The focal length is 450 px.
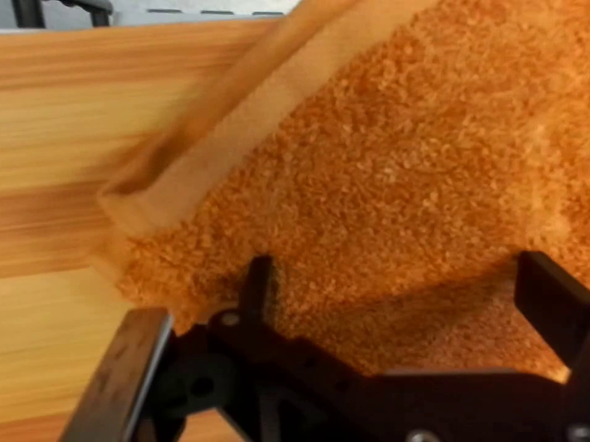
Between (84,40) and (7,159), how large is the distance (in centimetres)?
4.4

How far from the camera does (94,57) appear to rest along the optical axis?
0.137 metres

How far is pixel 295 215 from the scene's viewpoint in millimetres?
151

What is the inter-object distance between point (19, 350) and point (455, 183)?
16.4 centimetres

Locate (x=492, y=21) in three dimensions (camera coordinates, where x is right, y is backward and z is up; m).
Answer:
(0.062, -0.139, 0.063)

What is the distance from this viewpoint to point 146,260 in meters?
0.153

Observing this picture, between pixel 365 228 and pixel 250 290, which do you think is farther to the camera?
pixel 365 228

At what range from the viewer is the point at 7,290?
0.159m

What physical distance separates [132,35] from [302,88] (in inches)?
2.03

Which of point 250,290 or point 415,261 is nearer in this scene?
point 250,290

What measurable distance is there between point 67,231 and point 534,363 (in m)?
0.177

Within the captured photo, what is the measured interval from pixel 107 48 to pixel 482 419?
0.136 m

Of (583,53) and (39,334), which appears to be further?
(39,334)

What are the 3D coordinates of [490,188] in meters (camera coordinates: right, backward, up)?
(0.067, -0.150, 0.011)

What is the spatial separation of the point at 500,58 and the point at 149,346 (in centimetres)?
13.3

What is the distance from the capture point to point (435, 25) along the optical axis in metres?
0.138

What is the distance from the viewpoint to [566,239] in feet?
0.520

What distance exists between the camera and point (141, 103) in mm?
142

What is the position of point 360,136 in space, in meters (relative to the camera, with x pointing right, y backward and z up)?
(0.021, -0.145, 0.027)

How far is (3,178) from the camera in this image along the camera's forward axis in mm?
146

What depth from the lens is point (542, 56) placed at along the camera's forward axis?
0.142 metres
